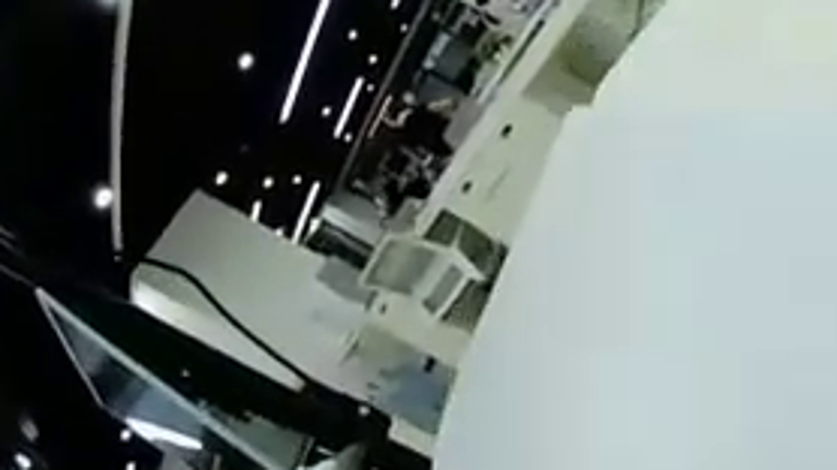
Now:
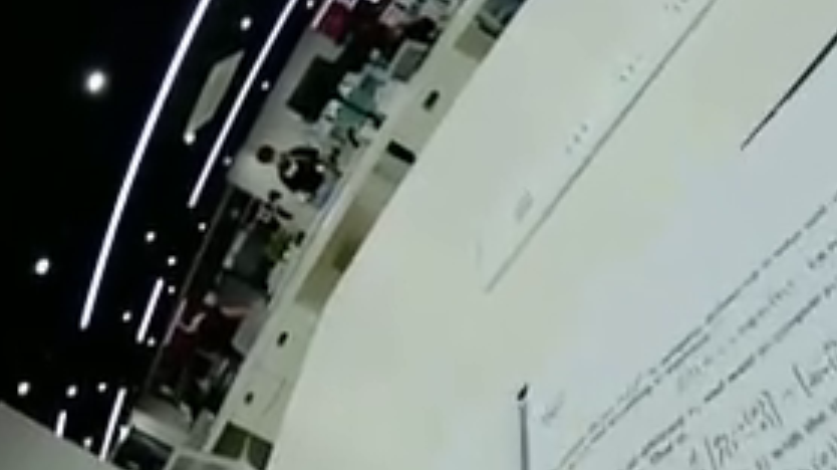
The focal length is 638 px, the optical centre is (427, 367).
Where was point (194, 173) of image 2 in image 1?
out of view
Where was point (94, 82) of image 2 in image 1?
out of view
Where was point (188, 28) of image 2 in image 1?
out of view
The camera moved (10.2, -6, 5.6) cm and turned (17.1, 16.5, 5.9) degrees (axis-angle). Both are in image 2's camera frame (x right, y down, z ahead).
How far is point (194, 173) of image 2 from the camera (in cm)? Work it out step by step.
Match in image 1: out of view, so can't triangulate
Estimated depth ~ 520.8 cm
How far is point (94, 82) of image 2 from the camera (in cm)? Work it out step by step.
Match in image 1: out of view, so can't triangulate
Estimated depth ~ 361.3 cm
